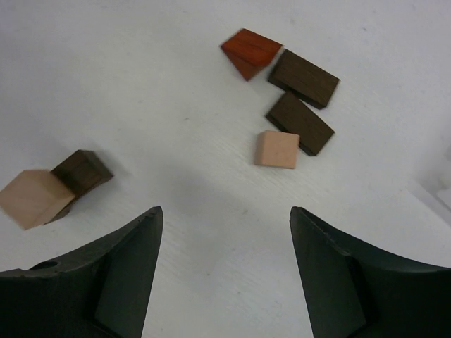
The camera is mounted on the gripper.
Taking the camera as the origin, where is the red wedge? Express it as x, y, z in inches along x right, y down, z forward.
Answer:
0.6, -4.0, 9.0
